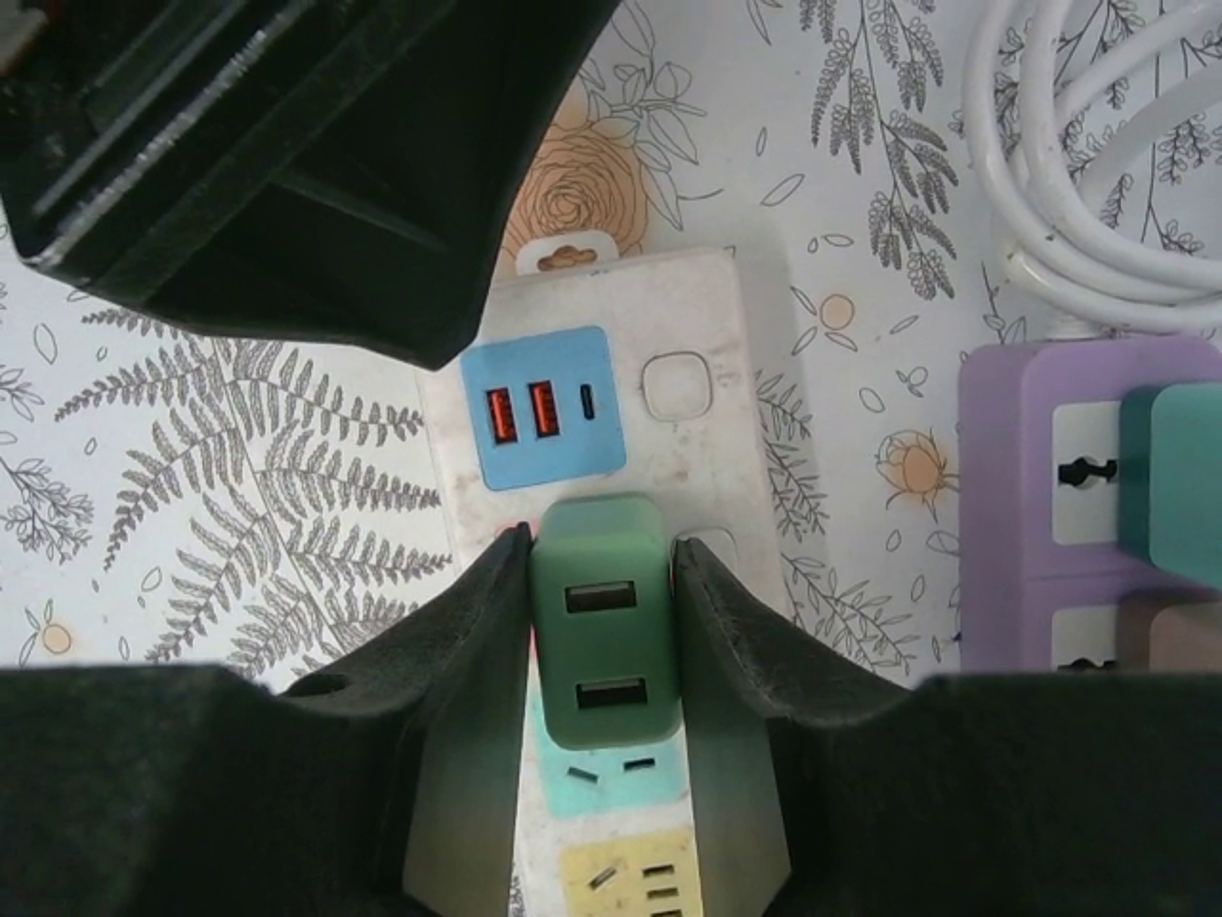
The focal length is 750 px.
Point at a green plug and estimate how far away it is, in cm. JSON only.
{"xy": [600, 558], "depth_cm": 13.3}
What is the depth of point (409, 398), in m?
0.204
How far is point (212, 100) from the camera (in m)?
0.070
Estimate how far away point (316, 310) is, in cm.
11.5
